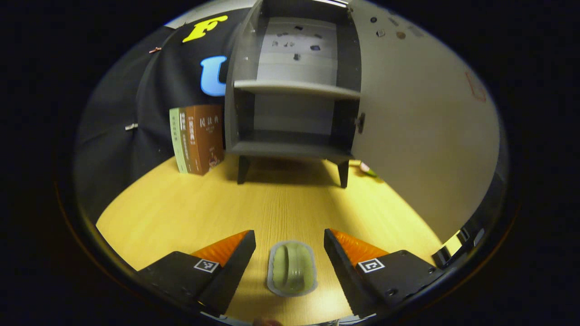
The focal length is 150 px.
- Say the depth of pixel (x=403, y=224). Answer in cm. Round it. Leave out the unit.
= 28
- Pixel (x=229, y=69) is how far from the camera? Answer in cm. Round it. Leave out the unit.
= 28
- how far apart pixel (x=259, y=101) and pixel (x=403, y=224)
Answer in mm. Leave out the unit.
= 725
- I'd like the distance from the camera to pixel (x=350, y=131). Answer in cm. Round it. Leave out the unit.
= 42
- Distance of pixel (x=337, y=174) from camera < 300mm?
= no
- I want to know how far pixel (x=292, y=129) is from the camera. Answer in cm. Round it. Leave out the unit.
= 61
